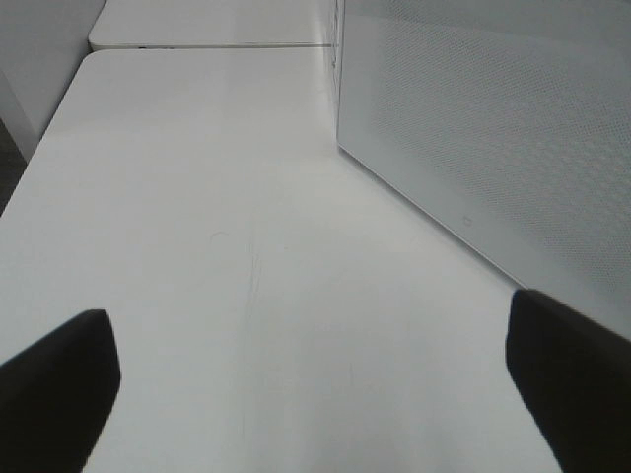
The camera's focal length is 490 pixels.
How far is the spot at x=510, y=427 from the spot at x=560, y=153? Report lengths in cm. Measured point to point, the spot at x=510, y=427 and the spot at x=560, y=153 are 19.4cm apart.
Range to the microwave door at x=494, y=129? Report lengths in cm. Relative to the camera, the microwave door at x=494, y=129 sits at a depth of 36.1cm.
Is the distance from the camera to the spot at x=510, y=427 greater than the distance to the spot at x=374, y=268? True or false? false
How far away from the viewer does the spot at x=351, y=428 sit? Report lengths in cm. The depth of the spot at x=351, y=428 is 34.6cm.
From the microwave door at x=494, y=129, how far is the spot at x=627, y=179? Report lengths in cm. Measured point to point, the microwave door at x=494, y=129 and the spot at x=627, y=179 are 9.5cm apart.
